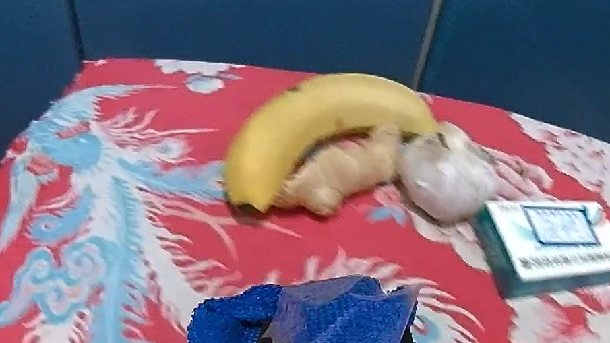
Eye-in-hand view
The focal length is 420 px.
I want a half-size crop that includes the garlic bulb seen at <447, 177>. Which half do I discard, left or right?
left

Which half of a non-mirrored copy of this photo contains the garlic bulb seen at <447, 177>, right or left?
right

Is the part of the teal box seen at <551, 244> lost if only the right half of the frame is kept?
no

